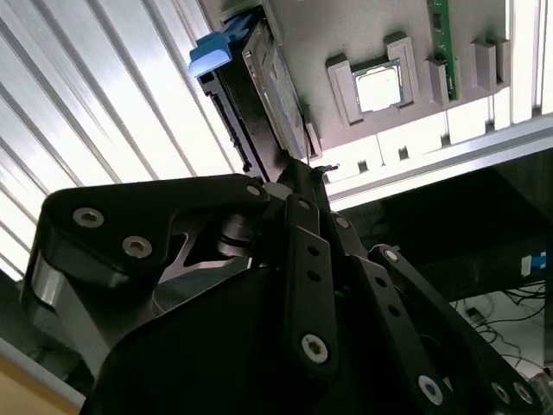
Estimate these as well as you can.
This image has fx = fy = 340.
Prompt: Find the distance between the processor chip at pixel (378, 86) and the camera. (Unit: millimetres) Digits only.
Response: 272

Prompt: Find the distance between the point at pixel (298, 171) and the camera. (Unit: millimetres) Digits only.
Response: 149

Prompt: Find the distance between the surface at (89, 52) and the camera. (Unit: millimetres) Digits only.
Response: 279

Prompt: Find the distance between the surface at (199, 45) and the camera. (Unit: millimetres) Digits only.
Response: 134

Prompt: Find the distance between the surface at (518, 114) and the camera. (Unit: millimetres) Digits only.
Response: 302

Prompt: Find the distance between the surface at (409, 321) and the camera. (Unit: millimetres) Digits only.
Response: 83

